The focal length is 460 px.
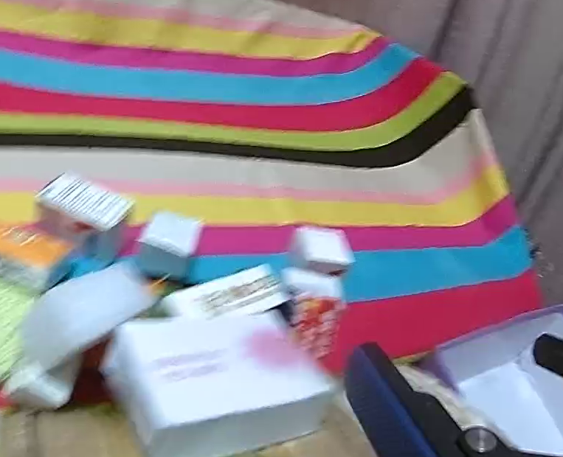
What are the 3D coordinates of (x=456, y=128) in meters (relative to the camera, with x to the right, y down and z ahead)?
(0.269, -0.144, 0.642)

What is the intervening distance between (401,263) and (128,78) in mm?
436

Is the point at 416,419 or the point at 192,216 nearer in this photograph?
the point at 416,419

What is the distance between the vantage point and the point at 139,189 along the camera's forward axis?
0.42m

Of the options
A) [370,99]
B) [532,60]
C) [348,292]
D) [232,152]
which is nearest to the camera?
[348,292]

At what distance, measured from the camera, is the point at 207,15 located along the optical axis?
2.206ft

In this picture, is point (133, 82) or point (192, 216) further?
point (133, 82)

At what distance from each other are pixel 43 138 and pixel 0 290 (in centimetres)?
24.3

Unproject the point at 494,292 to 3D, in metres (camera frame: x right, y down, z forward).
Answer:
(0.256, 0.075, 0.496)

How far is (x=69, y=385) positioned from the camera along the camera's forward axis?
0.659 ft

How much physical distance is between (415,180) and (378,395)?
1.919ft

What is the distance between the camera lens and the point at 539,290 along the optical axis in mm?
537

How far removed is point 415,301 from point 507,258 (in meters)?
0.23

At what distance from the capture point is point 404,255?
19.12 inches

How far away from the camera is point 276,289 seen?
28.6 cm

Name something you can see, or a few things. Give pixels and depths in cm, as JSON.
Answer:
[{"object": "striped cloth", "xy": [135, 86], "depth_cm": 58.8}]

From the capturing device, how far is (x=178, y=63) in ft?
2.12

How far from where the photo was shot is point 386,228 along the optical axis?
0.52 meters
